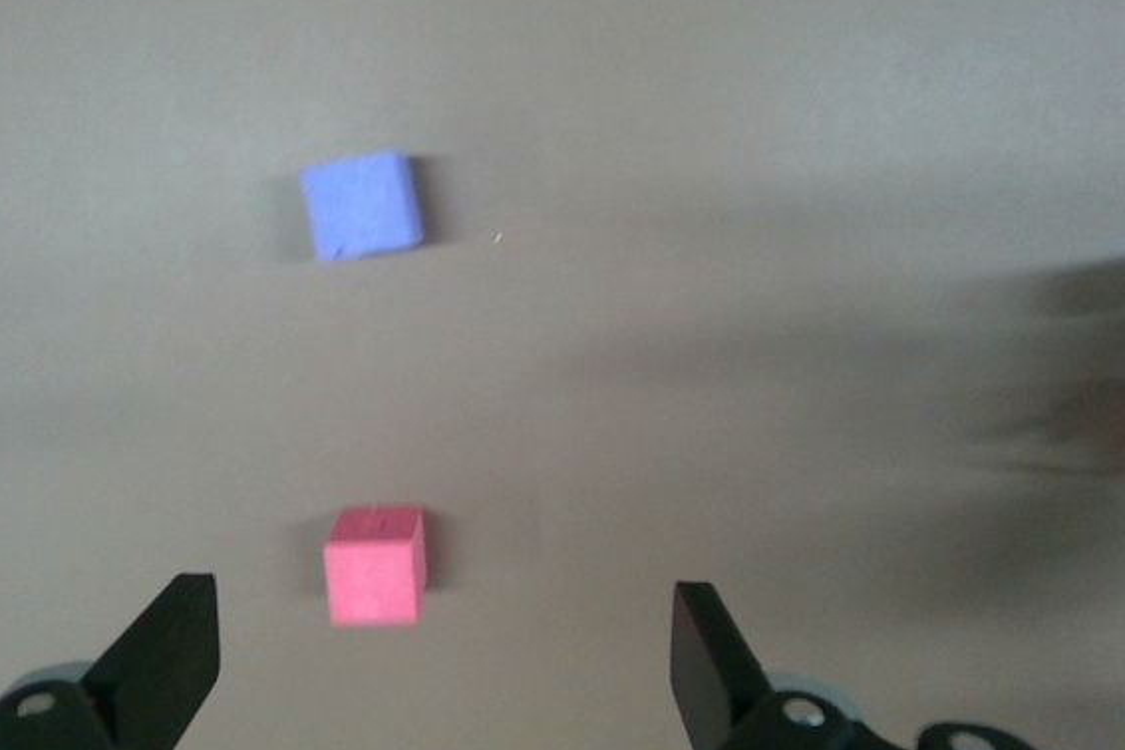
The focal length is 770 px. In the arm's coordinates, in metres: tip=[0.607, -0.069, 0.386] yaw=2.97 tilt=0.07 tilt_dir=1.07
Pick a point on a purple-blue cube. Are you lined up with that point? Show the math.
Purple-blue cube: at (362, 199)
Going straight down, the gripper lands at: (492, 338)
Offset right in the image ≈ -0.077 m
Offset up in the image ≈ 0.098 m
Image right, in the arm's axes = (cos(yaw), sin(yaw)) = (cos(2.97), sin(2.97)) = (-0.985, 0.171)
Image up, in the arm's axes = (-sin(yaw), cos(yaw)) = (-0.171, -0.985)
Move = offset right × image right + offset up × image up = -0.077 × (-0.985, 0.171) + 0.098 × (-0.171, -0.985) = (0.059, -0.110) m
New position = tip + move = (0.607, -0.069) + (0.059, -0.110) = (0.666, -0.179) m
Length of the move = √(0.059² + (-0.110)²) = 0.125 m
Lined up (within 0.02 m)? 0.125 ≥ 0.02, so no
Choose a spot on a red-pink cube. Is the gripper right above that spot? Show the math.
Red-pink cube: at (376, 554)
Going straight down, the gripper lands at: (492, 338)
Offset right in the image ≈ -0.080 m
Offset up in the image ≈ -0.137 m
Image right, in the arm's axes = (cos(yaw), sin(yaw)) = (cos(2.97), sin(2.97)) = (-0.985, 0.171)
Image up, in the arm's axes = (-sin(yaw), cos(yaw)) = (-0.171, -0.985)
Move = offset right × image right + offset up × image up = -0.080 × (-0.985, 0.171) + (-0.137) × (-0.171, -0.985) = (0.102, 0.121) m
New position = tip + move = (0.607, -0.069) + (0.102, 0.121) = (0.709, 0.052) m
Length of the move = √(0.102² + 0.121²) = 0.158 m
Lined up (within 0.02 m)? 0.158 ≥ 0.02, so no
